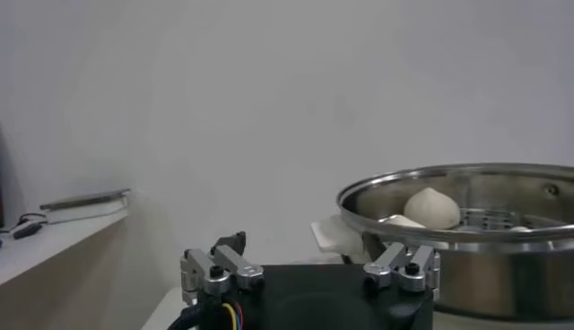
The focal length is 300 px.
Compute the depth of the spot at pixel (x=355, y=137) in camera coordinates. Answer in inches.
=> It's roughly 26.2 in from the lens.
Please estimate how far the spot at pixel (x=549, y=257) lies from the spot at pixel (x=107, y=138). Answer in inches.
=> Straight line: 29.1 in.
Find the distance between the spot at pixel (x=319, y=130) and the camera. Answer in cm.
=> Around 65.9 cm.
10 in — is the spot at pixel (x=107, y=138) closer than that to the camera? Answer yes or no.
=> no
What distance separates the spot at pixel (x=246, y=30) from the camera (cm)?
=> I'd say 62.6 cm.
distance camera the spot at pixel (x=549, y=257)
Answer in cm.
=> It's about 20.8 cm away.
